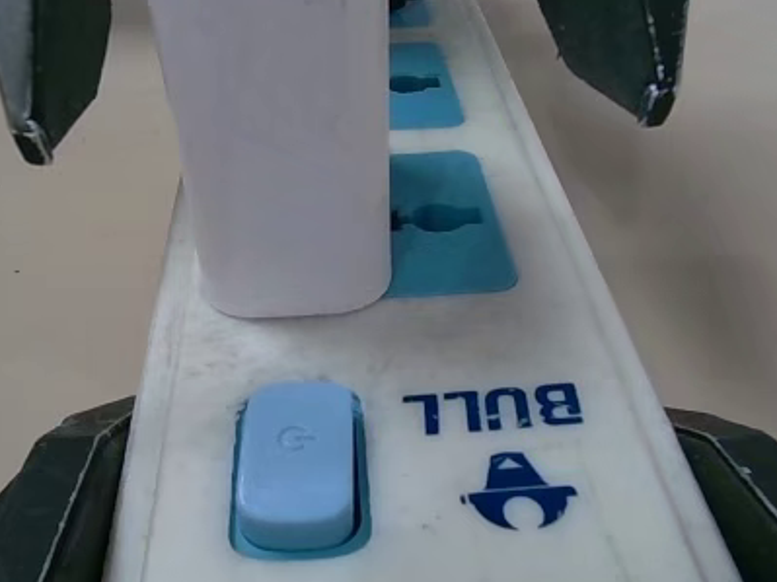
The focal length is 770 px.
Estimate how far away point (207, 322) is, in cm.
9.1
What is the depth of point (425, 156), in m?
0.12
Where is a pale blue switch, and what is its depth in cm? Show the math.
Location: (298, 460)
Opposite edges: (238, 466), (353, 466)
Apparent size = 353 - 238 = 115 px
Physical size ≈ 1.1 cm
Distance = focal length * physical size / apparent size = 770 * 1.1 / 115 = 7.4 cm
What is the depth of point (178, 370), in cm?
8.6
